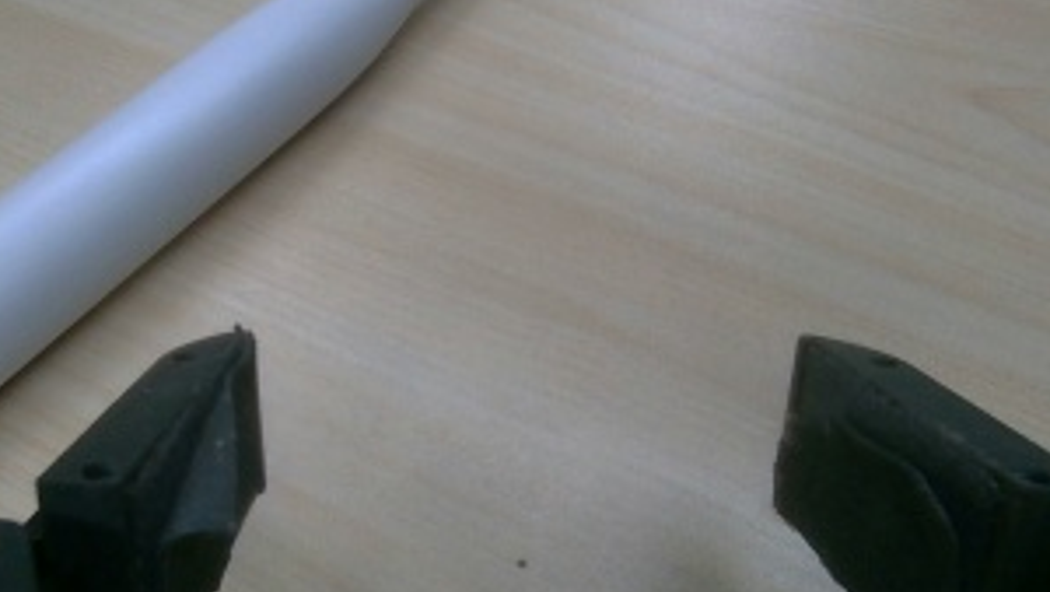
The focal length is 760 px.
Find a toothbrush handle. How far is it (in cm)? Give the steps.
Position in the image: (92, 222)
Edge pixels: (33, 175), (114, 285)
Apparent span = √((114 − 33)² + (285 − 175)²) = 137 px
True span ≈ 2.5 cm
Depth = focal length × true span ÷ apparent span = 760 × 2.5 ÷ 137 = 13.9 cm
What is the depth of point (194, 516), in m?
0.075
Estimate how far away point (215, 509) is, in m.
0.080
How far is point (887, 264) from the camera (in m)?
0.149
